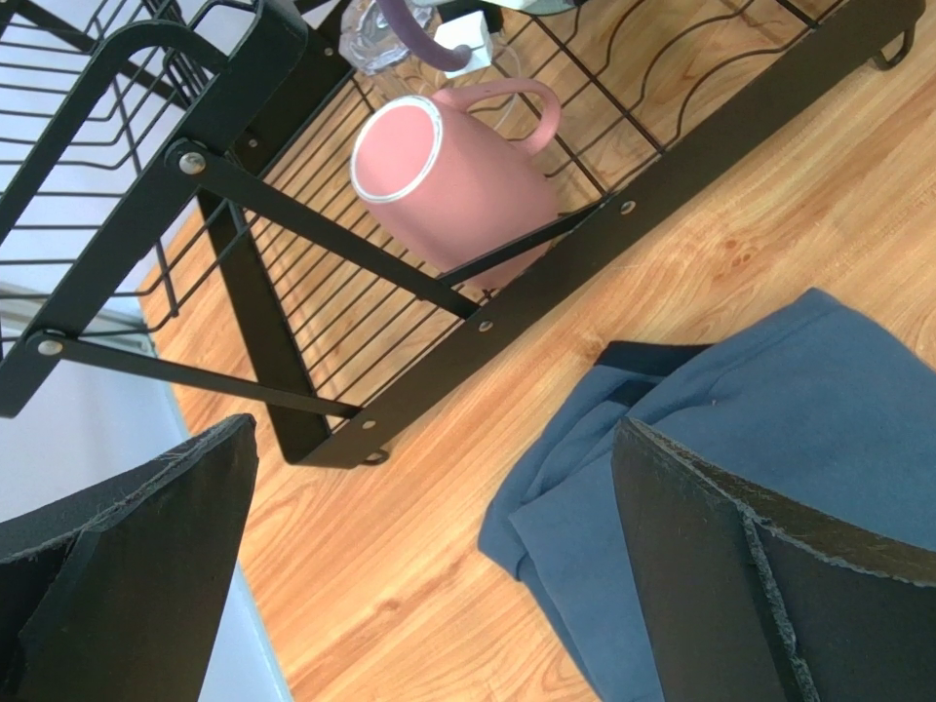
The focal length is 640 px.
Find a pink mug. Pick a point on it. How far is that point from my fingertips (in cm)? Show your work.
Where the fingertips would meet: at (433, 438), depth ≈ 14.9 cm
Pink mug: at (451, 186), depth ≈ 30.9 cm
Ahead = object depth - fingertip depth = 30.9 - 14.9 = 16.0 cm
Right of the fingertips ≈ 0.8 cm
Down from the fingertips ≈ -10.2 cm
Total distance = √(ahead² + right² + down²) = √(16.0² + 0.8² + (-10.2)²) = 19.0 cm
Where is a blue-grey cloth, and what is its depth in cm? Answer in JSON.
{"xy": [806, 403], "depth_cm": 26.8}
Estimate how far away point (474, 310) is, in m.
0.346
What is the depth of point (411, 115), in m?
0.314
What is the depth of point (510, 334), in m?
0.374
